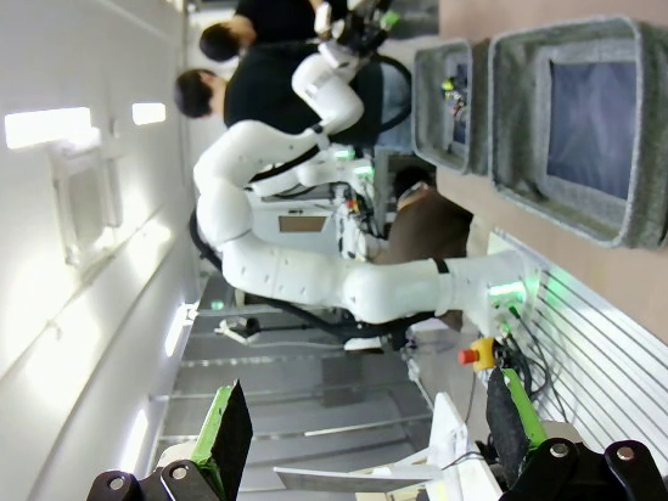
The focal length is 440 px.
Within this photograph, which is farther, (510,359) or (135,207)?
(135,207)

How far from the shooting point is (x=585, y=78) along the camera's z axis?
0.456 meters

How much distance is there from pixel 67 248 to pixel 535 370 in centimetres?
258.5

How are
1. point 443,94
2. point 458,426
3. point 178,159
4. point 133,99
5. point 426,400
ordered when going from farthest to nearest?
point 178,159 → point 426,400 → point 133,99 → point 458,426 → point 443,94

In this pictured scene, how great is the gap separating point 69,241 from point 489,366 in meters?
2.465

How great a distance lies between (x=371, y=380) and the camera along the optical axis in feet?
14.043

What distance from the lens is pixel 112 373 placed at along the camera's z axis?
9.294 ft

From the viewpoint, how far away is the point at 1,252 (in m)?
1.708

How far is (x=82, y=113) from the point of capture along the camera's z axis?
8.700 feet

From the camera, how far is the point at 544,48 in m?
0.509

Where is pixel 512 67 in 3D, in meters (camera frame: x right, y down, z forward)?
(0.245, -0.257, 0.548)

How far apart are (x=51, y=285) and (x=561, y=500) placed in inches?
104.31

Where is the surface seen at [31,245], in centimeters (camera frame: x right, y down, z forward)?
(-161.2, -4.8, 198.2)

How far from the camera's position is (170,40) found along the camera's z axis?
4.832m

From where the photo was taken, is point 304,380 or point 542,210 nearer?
point 542,210

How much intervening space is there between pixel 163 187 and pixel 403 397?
330.7 centimetres

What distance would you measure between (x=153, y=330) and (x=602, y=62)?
159.77 inches

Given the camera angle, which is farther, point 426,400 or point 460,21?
point 426,400

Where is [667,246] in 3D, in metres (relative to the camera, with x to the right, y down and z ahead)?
(0.334, -0.008, 0.358)

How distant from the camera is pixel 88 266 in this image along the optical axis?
104.47 inches

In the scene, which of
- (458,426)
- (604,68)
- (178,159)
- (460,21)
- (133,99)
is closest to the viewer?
(604,68)

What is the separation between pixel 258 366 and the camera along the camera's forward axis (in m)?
4.322

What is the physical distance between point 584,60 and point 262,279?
0.664m
